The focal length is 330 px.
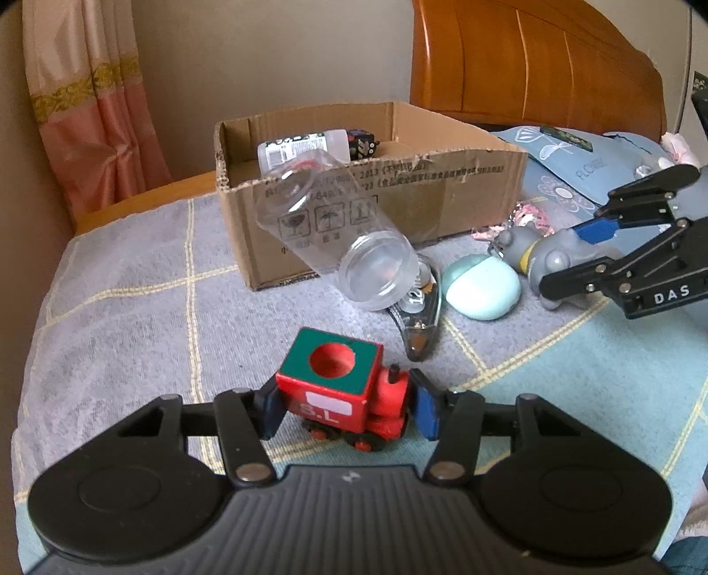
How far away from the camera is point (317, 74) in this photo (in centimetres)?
75.9

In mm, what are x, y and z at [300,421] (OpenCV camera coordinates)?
(-24, 61, 152)

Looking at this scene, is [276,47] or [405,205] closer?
[405,205]

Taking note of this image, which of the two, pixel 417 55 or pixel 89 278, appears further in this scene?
pixel 417 55

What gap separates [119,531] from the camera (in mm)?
35

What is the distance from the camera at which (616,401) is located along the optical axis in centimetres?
15.0

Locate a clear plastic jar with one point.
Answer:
[336, 238]

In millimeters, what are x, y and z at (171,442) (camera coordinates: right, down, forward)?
(-44, 36, 67)

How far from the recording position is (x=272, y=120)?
0.360m

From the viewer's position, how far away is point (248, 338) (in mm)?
192

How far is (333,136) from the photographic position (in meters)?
0.277

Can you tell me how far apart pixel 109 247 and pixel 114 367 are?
162 mm

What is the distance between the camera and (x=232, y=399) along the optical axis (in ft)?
0.306

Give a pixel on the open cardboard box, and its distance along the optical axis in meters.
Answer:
[464, 195], 0.239 meters

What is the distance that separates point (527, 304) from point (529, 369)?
58 mm

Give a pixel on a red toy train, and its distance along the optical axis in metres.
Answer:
(340, 389), 0.112 metres

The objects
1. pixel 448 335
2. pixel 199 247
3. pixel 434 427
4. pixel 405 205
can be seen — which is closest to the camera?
pixel 434 427

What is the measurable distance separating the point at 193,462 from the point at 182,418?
0.027 m

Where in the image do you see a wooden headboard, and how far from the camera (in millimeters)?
(532,65), 717 millimeters

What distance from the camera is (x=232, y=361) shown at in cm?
17.8

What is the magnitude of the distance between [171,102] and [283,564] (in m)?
0.960
